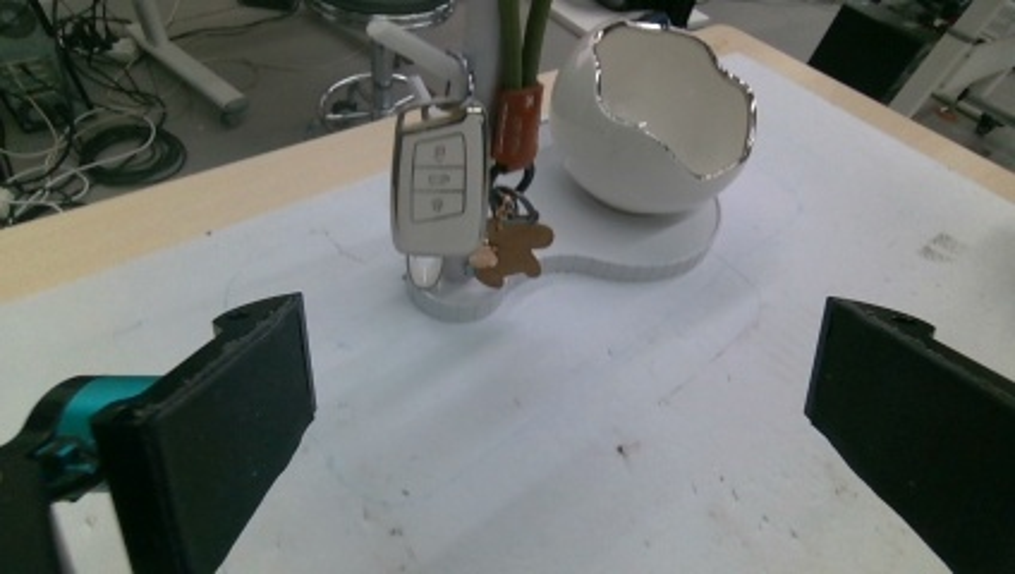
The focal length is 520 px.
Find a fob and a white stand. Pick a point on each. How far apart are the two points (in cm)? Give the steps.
Fob: at (441, 149), depth ≈ 21.0 cm
White stand: at (149, 37), depth ≈ 145.3 cm
Offset across the image ≈ 118.0 cm
Depth offset = 145.3 - 21.0 = 124.3 cm
Total distance = √(offset across the image² + depth offset²) = √(118.0² + 124.3²) = 171.4 cm
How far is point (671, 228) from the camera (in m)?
0.360
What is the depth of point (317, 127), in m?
1.303
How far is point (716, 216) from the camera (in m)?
0.378
